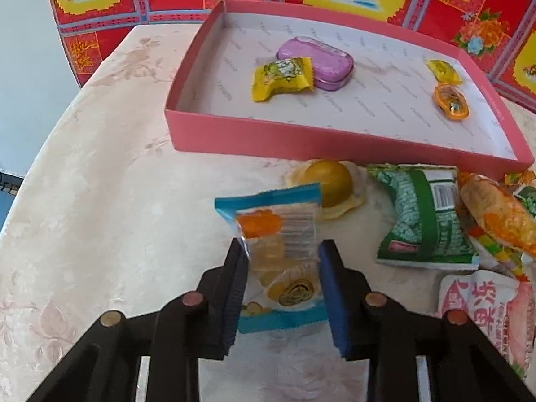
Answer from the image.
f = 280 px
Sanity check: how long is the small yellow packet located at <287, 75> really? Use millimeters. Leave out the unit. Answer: 44
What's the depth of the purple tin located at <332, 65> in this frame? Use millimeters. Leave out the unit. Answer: 195
